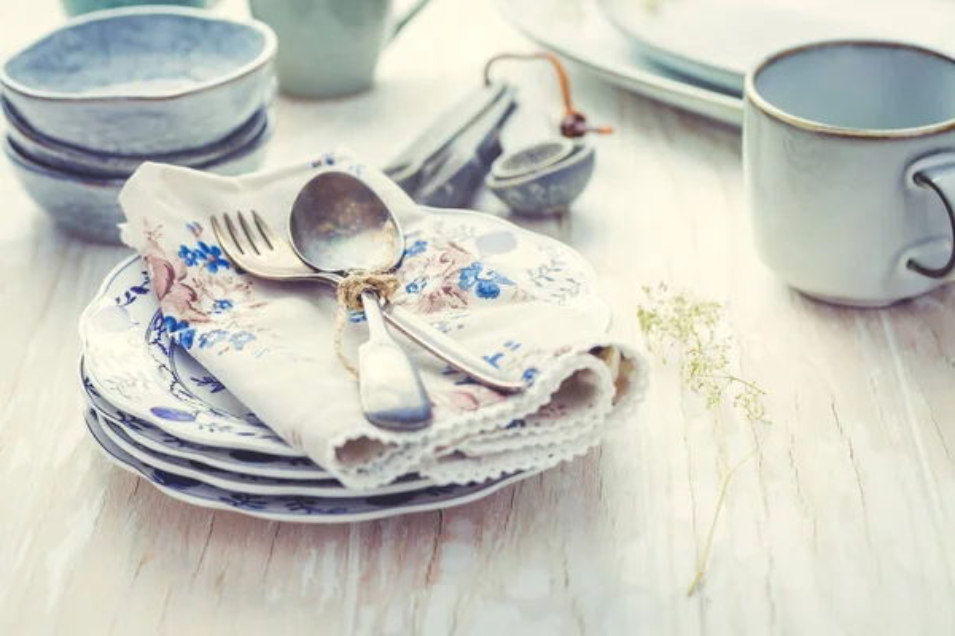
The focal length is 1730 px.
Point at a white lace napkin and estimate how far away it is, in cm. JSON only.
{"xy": [440, 285], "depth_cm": 67.4}
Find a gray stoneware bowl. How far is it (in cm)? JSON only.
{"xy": [104, 193], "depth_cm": 77.7}
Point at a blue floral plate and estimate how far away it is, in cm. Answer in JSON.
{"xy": [233, 425], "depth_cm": 61.1}
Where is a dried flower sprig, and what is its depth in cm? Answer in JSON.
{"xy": [704, 374], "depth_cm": 69.5}
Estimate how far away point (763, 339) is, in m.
0.720
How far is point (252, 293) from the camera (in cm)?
68.1
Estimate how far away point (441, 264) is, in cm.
68.5
